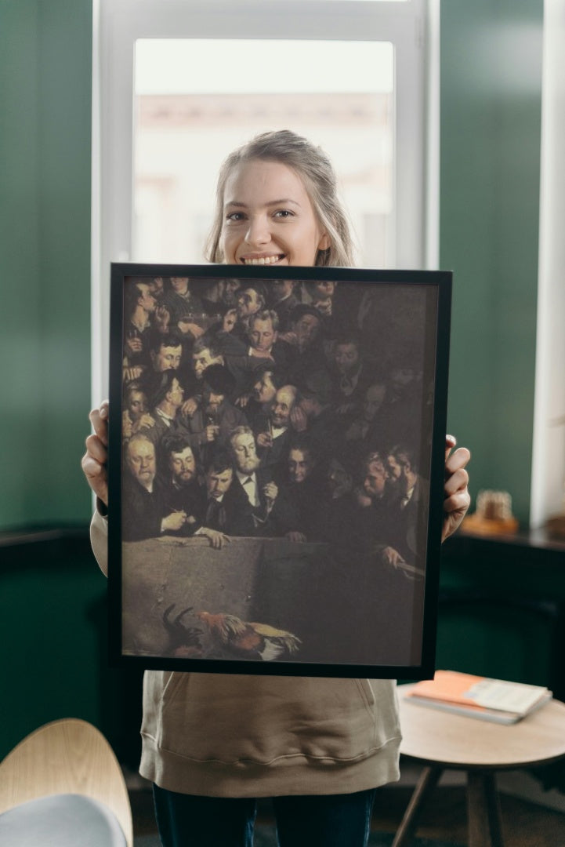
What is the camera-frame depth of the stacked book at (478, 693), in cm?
190.9
